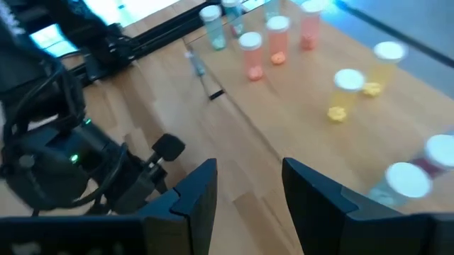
Q1. Panning a tight window horizontally from the white cap seen at 349,77 toward the pink-filled bottle seen at 278,24: is that a pan to the right or left?
A1. left

Q2. If the pink-filled bottle seen at 278,24 tows the white cap seen at 349,77 behind it, which way is the pair heading in the image, right or left?
A2. left

